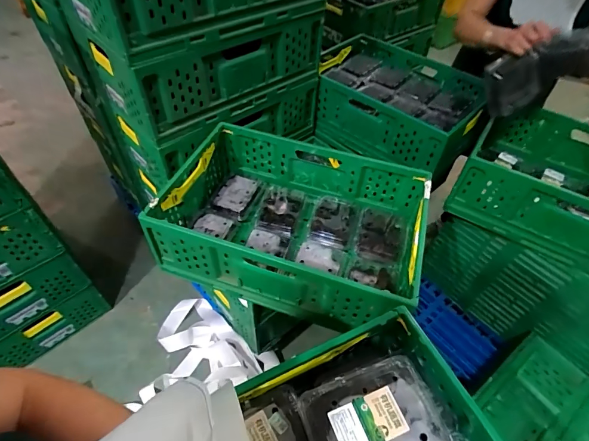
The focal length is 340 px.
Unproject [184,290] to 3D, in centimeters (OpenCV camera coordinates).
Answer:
(-44.2, 28.2, 138.7)

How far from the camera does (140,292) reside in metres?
1.417

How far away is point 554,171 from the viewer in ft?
3.614

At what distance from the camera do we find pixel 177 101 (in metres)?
0.833

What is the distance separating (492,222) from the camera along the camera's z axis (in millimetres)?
1005

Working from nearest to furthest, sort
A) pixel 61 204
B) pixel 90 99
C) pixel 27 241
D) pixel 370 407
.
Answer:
pixel 370 407 < pixel 27 241 < pixel 90 99 < pixel 61 204

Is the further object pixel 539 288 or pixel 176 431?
pixel 539 288

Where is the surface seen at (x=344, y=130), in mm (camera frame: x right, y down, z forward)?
(178, -321, 1221)

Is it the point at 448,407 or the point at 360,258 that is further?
the point at 360,258

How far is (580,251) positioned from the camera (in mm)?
908

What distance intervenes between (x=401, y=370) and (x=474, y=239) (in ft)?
2.543

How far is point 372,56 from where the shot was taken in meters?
1.423

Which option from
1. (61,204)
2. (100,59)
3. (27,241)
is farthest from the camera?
(61,204)

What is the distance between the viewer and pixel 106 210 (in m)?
1.650

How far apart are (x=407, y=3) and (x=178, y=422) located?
1.803 metres

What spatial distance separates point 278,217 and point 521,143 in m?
0.866

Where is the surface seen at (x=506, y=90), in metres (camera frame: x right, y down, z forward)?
(0.554, -0.339, 0.897)

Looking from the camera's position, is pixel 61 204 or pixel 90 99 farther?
pixel 61 204

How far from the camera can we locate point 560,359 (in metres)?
1.019

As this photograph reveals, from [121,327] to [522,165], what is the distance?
5.042 ft

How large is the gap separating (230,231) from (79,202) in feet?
3.644

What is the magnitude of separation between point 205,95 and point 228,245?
1.390ft

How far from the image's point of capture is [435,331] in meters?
1.228
